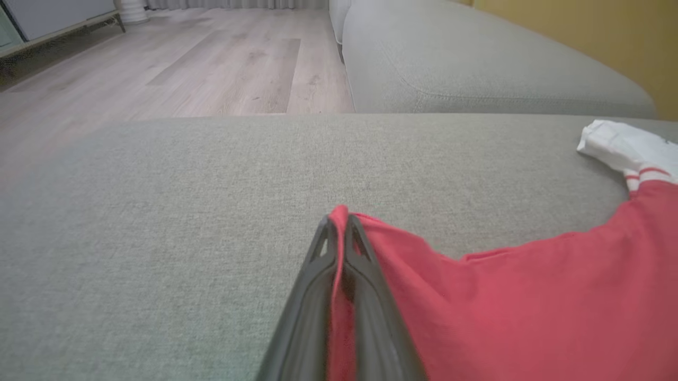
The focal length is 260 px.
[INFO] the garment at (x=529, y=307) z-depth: 12.1 centimeters
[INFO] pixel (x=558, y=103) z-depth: 44.5 centimeters
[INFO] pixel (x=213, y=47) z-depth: 168.5 centimeters
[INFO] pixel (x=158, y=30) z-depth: 202.1 centimeters
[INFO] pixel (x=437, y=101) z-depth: 43.8 centimeters
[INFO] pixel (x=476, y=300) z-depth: 12.3 centimeters
